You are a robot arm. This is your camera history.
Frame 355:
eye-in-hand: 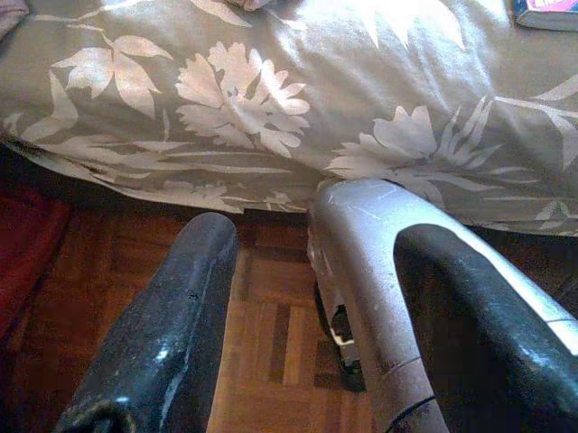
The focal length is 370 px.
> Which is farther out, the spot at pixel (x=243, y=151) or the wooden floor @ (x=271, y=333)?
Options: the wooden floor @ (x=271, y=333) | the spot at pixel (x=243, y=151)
the wooden floor @ (x=271, y=333)
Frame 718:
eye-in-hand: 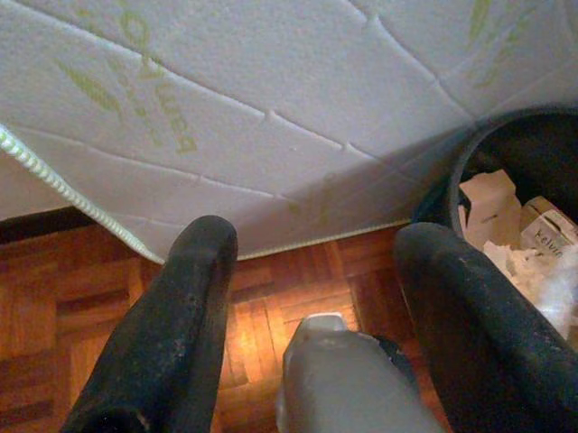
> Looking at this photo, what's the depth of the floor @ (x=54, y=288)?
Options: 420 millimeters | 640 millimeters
640 millimeters
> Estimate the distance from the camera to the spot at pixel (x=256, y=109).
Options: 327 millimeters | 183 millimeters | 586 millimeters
327 millimeters
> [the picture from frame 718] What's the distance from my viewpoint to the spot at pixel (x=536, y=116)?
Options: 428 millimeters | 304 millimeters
428 millimeters
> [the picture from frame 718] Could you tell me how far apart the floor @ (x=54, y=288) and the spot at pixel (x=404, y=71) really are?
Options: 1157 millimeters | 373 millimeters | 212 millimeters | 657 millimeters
657 millimeters
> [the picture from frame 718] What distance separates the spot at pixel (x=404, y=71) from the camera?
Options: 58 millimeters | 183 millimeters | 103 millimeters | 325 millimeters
325 millimeters
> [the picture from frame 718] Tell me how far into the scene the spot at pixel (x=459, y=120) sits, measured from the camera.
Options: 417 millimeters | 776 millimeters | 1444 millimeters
417 millimeters
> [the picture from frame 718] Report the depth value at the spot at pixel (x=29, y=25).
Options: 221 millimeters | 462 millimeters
221 millimeters
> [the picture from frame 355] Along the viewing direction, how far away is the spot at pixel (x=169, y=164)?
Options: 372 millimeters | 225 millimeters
372 millimeters
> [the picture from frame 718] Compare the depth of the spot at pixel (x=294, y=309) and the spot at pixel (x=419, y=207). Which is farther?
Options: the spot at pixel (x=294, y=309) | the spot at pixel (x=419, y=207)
the spot at pixel (x=294, y=309)
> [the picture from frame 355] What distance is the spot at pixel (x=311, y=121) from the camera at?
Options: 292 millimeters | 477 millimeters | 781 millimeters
292 millimeters
